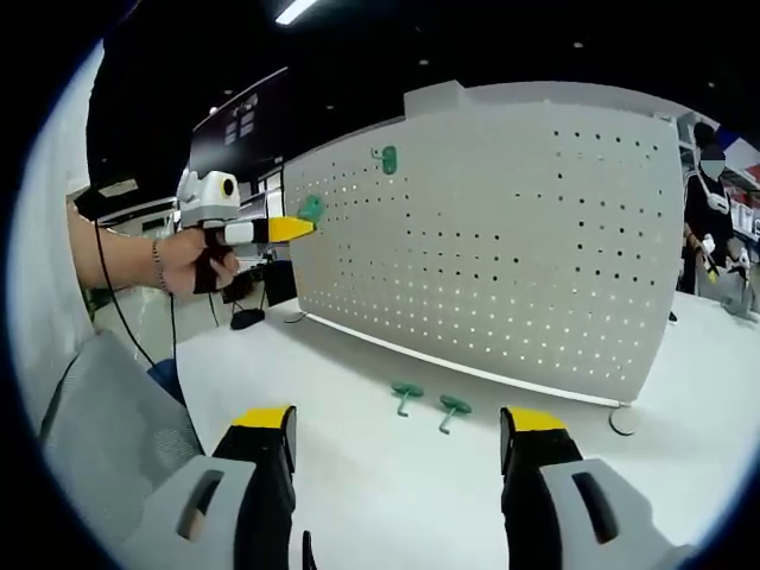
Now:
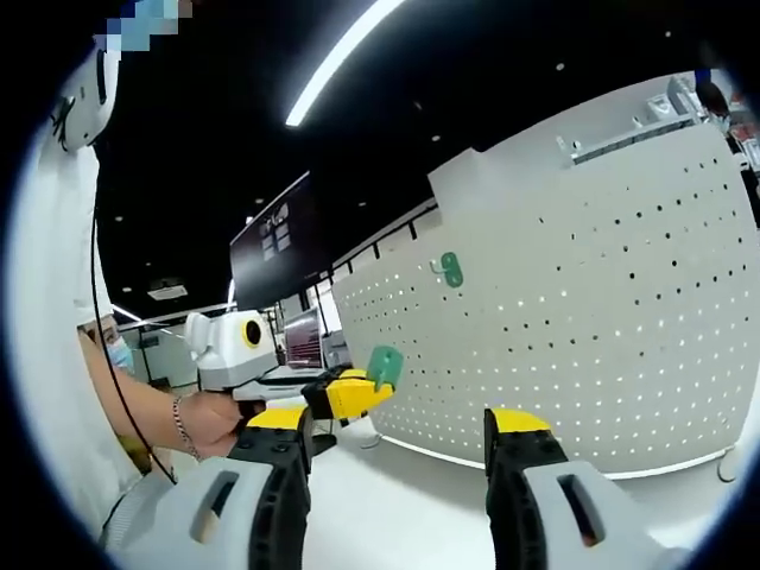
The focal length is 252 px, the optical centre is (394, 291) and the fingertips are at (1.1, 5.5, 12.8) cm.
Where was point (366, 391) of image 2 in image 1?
[297, 224]
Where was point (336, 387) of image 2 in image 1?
[275, 217]
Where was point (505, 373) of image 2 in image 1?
[430, 273]
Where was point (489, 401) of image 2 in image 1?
[415, 296]
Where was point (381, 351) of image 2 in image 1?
[311, 200]
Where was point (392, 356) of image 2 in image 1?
[319, 203]
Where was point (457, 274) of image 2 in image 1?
[393, 164]
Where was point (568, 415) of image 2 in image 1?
[482, 323]
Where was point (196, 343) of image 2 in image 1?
[184, 194]
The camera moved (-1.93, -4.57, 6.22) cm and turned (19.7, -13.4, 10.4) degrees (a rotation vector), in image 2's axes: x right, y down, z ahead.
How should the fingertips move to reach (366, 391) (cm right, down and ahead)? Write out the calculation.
Match in image 1: (297, 224)
Lens distortion: too large to triangulate
Estimated depth: about 17.6 cm
Right of the camera: about -2.1 cm
Down from the camera: about 7.4 cm
From the fingertips = (right, down, depth) - fingertips = (-2.1, 7.4, 17.6) - (1.1, 5.5, 12.8) = (-3.2, 1.9, 4.8) cm
Would the fingertips close on that exact spot? no
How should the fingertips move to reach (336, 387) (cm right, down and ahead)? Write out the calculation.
Match in image 1: (275, 217)
Lens distortion: too large to triangulate
Estimated depth: about 17.2 cm
Right of the camera: about -4.3 cm
Down from the camera: about 7.0 cm
From the fingertips = (right, down, depth) - fingertips = (-4.3, 7.0, 17.2) - (1.1, 5.5, 12.8) = (-5.4, 1.5, 4.4) cm
Would the fingertips close on that exact spot? no
